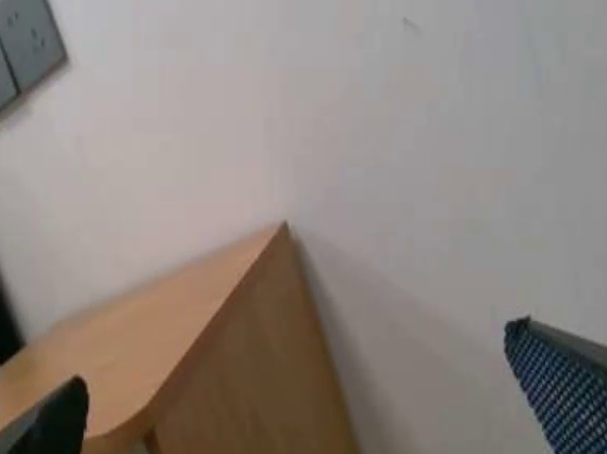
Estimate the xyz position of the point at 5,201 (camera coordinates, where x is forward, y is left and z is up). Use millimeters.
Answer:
(733, 439, 29)

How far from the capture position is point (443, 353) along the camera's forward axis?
61.0cm

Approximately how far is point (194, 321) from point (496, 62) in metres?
0.341

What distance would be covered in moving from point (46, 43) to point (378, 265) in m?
0.470

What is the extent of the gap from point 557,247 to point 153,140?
467 millimetres

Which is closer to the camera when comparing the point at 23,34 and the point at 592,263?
the point at 592,263

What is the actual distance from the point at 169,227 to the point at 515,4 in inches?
17.00

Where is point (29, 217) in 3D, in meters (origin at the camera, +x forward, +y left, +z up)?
(0.728, 0.401, 0.011)

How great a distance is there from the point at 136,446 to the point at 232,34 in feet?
1.238

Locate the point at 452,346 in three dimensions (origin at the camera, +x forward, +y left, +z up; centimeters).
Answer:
(60.5, -17.0, -10.4)

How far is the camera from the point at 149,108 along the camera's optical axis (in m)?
0.637

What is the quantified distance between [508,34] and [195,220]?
0.382 metres

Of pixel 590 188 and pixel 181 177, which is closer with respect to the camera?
pixel 590 188

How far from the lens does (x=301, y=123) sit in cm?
58.9

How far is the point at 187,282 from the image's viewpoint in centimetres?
56.8

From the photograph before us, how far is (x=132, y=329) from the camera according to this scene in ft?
1.632

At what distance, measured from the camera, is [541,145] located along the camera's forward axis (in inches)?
20.78

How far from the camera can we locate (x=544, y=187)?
536 millimetres

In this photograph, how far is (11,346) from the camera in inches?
30.21

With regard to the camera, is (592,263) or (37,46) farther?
(37,46)

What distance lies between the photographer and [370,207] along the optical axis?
591 mm
